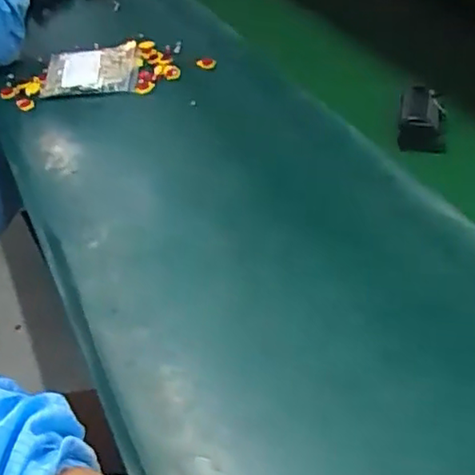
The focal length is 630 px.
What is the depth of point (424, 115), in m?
0.650
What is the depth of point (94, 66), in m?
0.865
